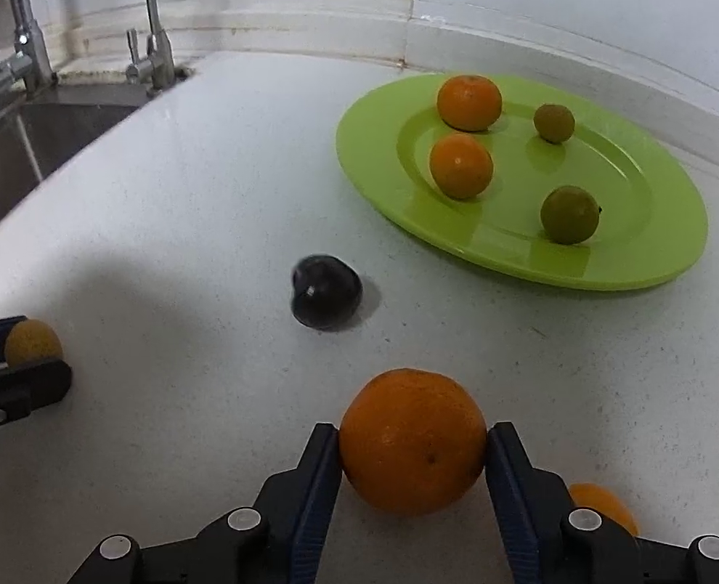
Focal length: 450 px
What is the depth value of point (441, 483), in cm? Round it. 10 cm.
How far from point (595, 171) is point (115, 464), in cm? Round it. Approximately 29 cm.
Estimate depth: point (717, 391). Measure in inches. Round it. Approximately 6 in.
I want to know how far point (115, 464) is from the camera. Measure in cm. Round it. About 13 cm.
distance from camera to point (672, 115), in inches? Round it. 11 in or so.
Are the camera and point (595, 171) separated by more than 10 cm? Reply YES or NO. YES
